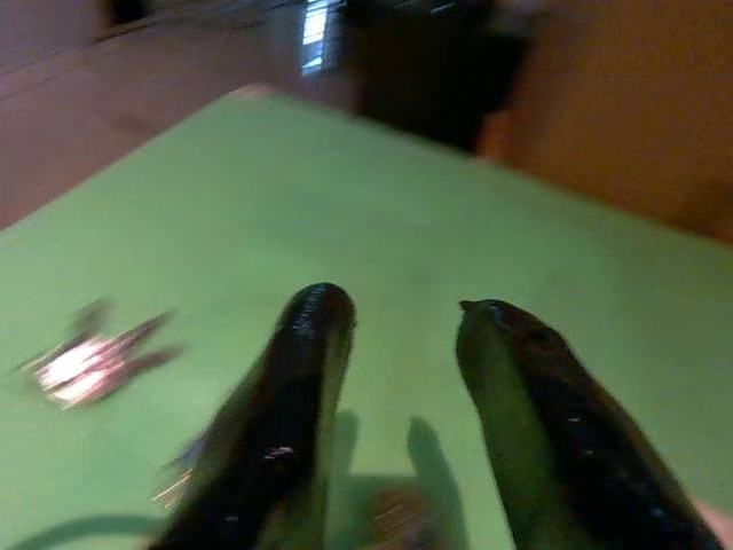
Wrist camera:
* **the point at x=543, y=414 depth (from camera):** 6.5 cm
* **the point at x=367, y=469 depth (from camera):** 17.9 cm
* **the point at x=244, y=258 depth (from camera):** 25.1 cm
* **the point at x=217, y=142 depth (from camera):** 33.6 cm
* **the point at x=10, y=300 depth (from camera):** 19.8 cm
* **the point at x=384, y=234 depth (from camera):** 29.3 cm
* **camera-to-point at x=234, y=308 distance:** 22.2 cm
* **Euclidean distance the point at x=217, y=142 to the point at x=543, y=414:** 32.2 cm
